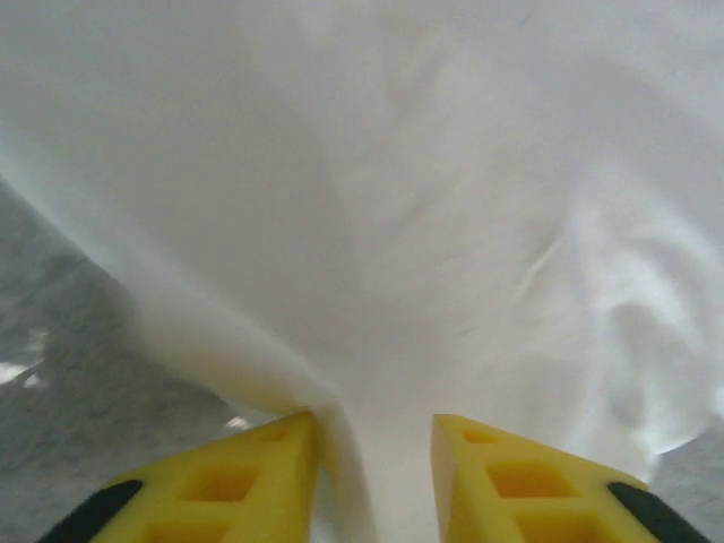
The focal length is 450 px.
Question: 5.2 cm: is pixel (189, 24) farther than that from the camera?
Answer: Yes

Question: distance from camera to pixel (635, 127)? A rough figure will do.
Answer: ~13 cm

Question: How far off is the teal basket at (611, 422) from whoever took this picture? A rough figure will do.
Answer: Not visible

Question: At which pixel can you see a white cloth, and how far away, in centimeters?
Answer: (430, 226), 11 cm

